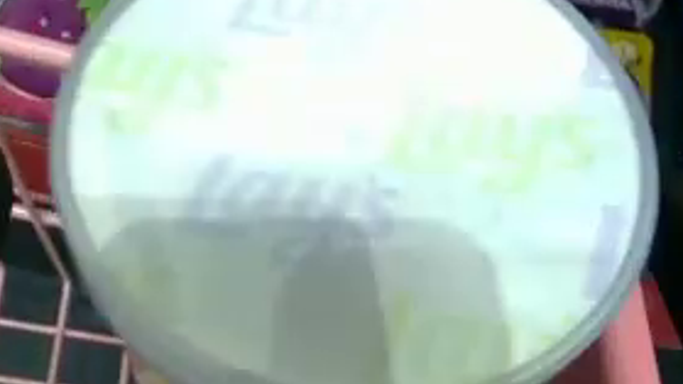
In this image, is the surface at <250, 47> over 0.07 m away from the camera?
1. No
2. Yes
Answer: 2
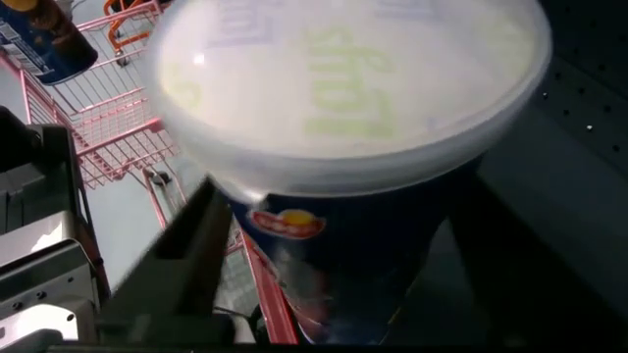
In this image, is the surface at <49, 141> over 0.87 m away from the camera?
1. No
2. Yes
Answer: 1
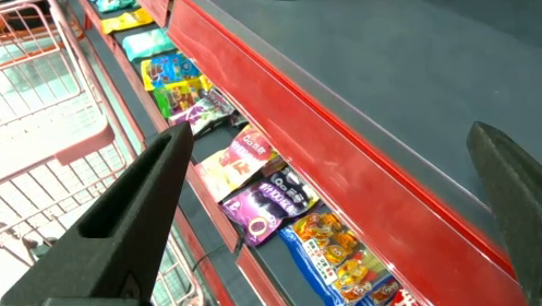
In this image, is the surface at <91, 7> over 0.6 m away from the camera?
1. No
2. Yes
Answer: 2
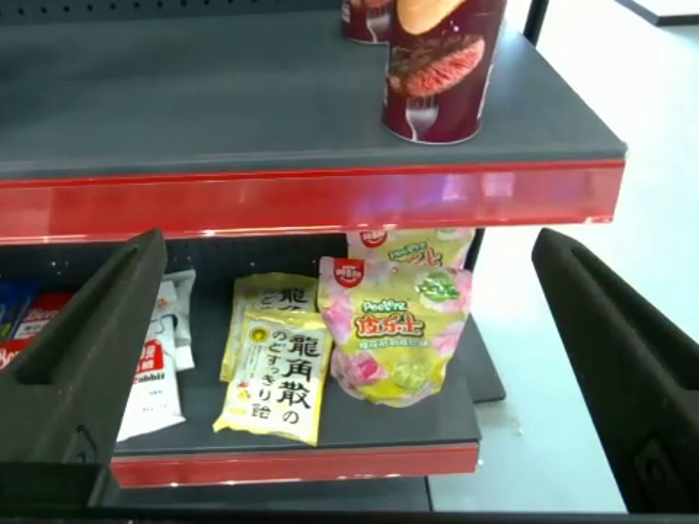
In this image, is the surface at <302, 248> over 1 m away from the camera?
1. Yes
2. No
Answer: 2
